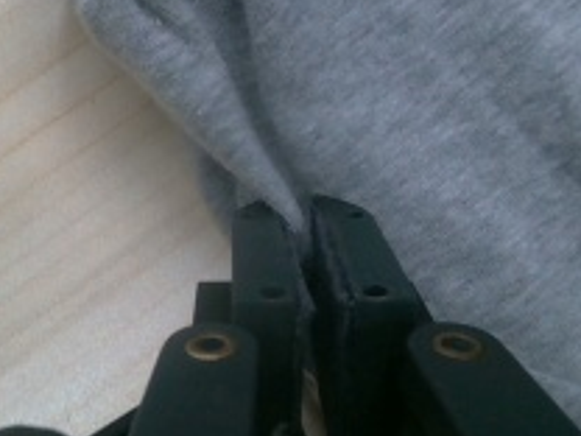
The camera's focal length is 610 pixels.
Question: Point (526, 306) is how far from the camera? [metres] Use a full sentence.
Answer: The camera is separated from point (526, 306) by 0.10 metres.

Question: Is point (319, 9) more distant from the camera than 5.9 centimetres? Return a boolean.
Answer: True

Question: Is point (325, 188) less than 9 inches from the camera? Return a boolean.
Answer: True

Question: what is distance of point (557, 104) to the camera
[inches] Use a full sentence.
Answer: Along the camera's viewing axis, point (557, 104) is 4 inches out.

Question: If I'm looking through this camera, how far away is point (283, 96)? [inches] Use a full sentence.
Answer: The distance between the lens and point (283, 96) is 4 inches.

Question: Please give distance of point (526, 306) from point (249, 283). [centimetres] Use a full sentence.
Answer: Point (526, 306) and point (249, 283) are 5 centimetres apart.

